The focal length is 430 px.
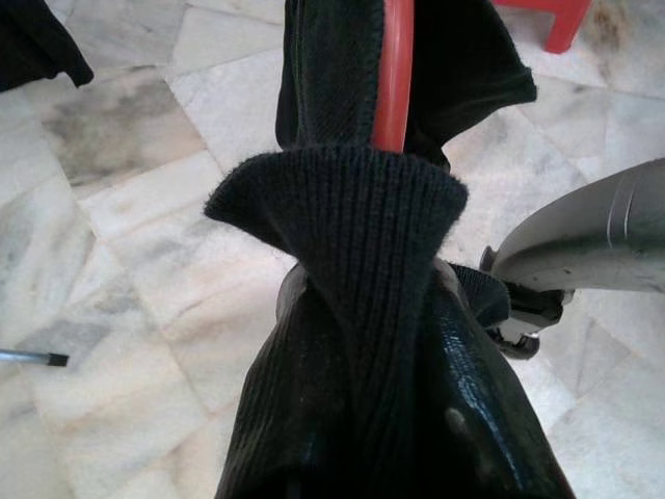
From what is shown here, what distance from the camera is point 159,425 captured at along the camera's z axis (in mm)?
757

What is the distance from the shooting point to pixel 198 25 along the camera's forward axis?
1.048 metres

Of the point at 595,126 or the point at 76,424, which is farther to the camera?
the point at 595,126

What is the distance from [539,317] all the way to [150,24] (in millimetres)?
1128

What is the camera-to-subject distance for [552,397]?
73.0 centimetres

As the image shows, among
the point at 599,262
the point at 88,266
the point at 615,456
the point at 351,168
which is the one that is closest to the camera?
the point at 351,168

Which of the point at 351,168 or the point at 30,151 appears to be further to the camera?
the point at 30,151

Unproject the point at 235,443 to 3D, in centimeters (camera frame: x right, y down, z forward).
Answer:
(-1.4, 2.7, 5.8)

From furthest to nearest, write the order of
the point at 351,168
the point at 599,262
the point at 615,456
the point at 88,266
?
the point at 88,266 > the point at 615,456 > the point at 599,262 > the point at 351,168

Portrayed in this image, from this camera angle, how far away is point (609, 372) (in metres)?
0.739

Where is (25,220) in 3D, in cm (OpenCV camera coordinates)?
(-67.2, -6.0, 89.4)

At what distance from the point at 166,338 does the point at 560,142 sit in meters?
0.906

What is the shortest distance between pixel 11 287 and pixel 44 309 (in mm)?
91

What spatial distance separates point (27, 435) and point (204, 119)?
71.9 cm

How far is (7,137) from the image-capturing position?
957 millimetres

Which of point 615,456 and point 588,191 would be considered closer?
point 588,191

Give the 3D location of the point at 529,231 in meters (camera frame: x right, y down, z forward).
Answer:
(0.167, -0.015, 0.361)

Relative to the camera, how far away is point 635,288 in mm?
298

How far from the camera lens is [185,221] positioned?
88.2 cm

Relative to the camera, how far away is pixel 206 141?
0.943 m

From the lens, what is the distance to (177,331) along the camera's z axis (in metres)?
0.809

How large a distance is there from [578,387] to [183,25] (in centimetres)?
119.0

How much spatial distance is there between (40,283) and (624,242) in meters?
0.988
